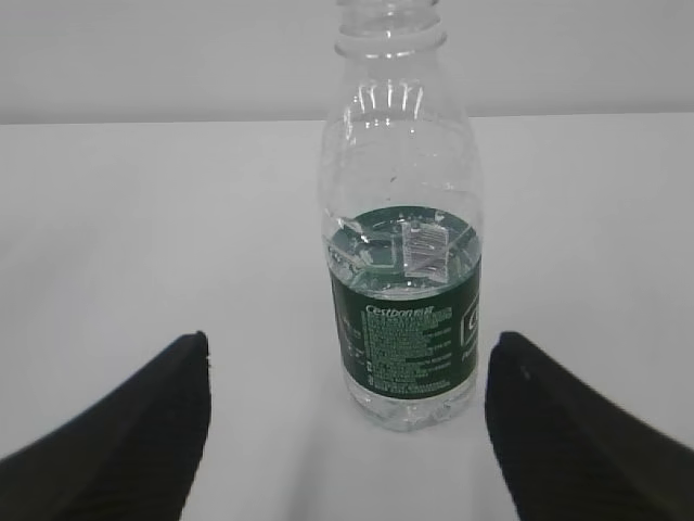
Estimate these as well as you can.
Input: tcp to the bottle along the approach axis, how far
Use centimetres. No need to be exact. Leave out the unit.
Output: 37
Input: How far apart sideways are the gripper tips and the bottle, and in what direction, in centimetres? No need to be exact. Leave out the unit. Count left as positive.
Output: -6
